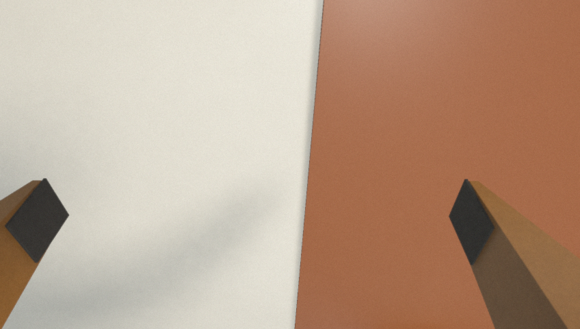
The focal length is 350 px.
> How far into the scene is the spot at pixel (x=165, y=116), counting from the camera in m? Digits only.
0.136
> Along the approach direction, how far must the gripper still advance to reach the spot at pixel (x=456, y=264) in m? Digits only.
0.058
> Along the approach axis only, how far from the fingertips to the spot at pixel (x=222, y=22) in m? Digits only.
0.054
> Where does the spot at pixel (x=165, y=116) sit laterally compared with the fingertips in m? Digits only. Use signs: + is left.
0.041
> how much do we shift the wrist sideways to center the fingers on the spot at pixel (x=222, y=22)
Measure in m. Digits only. Positive means left.
0.014
> Please report the left/right offset of the spot at pixel (x=456, y=264) from the gripper. Measure in m. Digits only. Use signs: + is left.
-0.106
